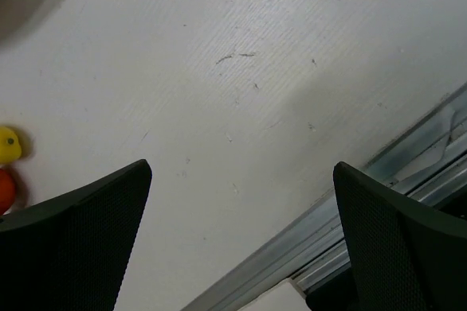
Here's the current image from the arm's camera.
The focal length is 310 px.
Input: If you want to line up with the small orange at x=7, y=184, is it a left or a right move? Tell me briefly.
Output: With the gripper as reference, the small orange at x=7, y=184 sits to the left.
